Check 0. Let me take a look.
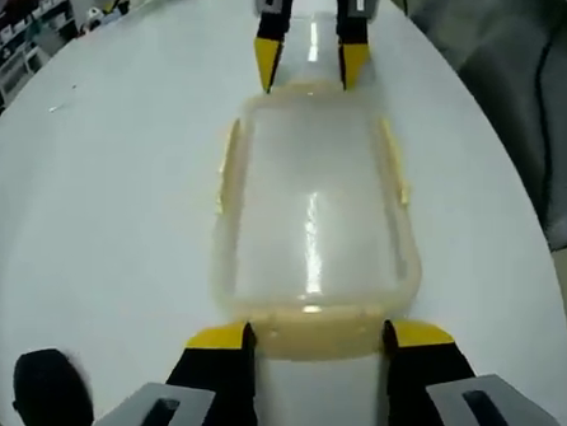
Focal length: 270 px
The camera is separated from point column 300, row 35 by 29.7 centimeters.
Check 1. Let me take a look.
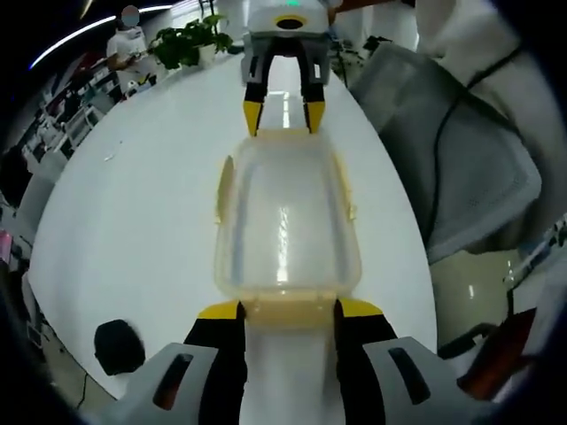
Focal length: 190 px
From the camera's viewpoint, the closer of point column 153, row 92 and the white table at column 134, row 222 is the white table at column 134, row 222.
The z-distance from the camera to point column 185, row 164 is 24.8 centimeters.
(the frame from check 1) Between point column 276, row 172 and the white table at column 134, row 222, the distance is 21.4 centimeters.
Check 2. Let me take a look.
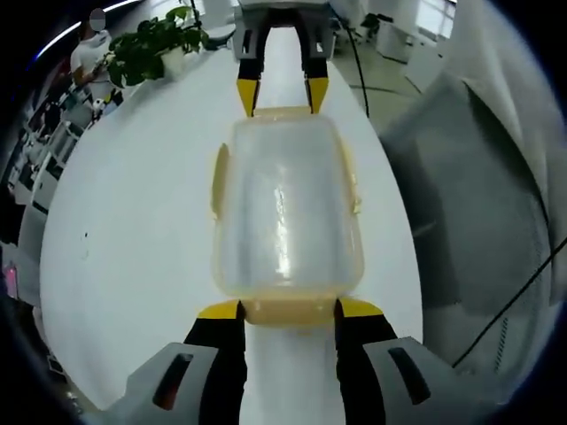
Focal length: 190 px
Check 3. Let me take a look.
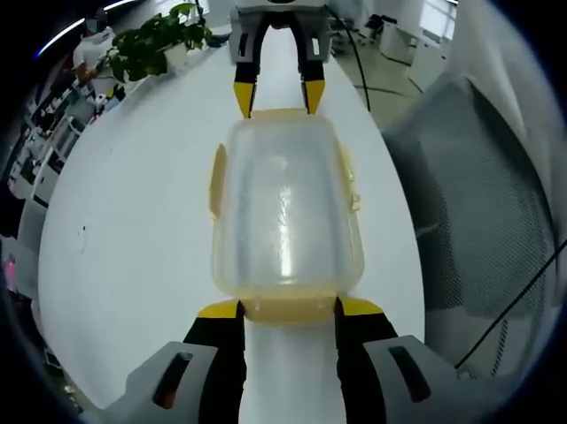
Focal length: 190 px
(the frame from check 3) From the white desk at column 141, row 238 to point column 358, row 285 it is 28.7 centimeters.
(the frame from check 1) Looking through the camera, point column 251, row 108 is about 19.0 centimeters away.
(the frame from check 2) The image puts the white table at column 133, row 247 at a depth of 20.8 centimeters.
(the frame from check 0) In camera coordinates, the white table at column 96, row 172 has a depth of 20.8 centimeters.
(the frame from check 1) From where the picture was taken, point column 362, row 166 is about 23.8 centimeters away.
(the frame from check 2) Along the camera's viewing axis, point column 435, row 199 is 20.5 centimeters out.
